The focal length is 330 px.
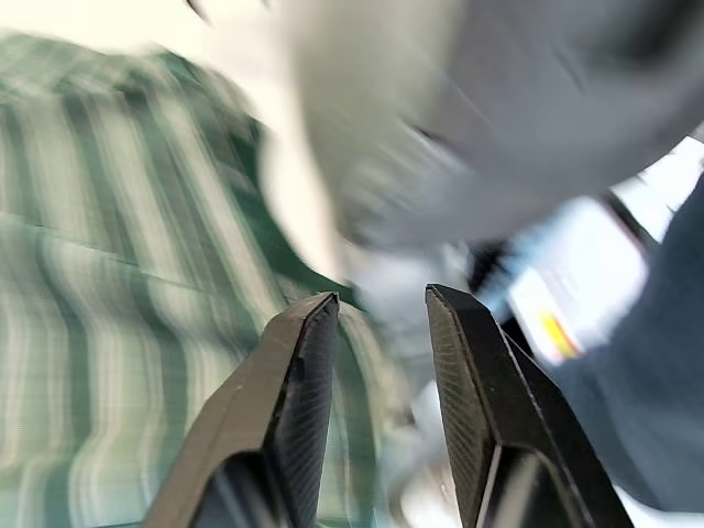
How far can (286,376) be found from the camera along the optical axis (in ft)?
0.209

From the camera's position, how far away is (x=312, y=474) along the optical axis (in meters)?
0.072

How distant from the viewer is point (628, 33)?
0.350ft

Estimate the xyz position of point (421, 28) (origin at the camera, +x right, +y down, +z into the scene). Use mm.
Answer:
(19, -83, 109)

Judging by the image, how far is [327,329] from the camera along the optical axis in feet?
0.286

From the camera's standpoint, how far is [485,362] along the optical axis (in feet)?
0.210

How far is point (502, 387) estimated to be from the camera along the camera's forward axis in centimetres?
6.0

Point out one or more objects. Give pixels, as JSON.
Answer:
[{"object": "striped cloth", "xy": [110, 275]}]

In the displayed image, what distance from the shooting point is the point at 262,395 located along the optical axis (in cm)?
6.0

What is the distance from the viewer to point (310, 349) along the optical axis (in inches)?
2.85
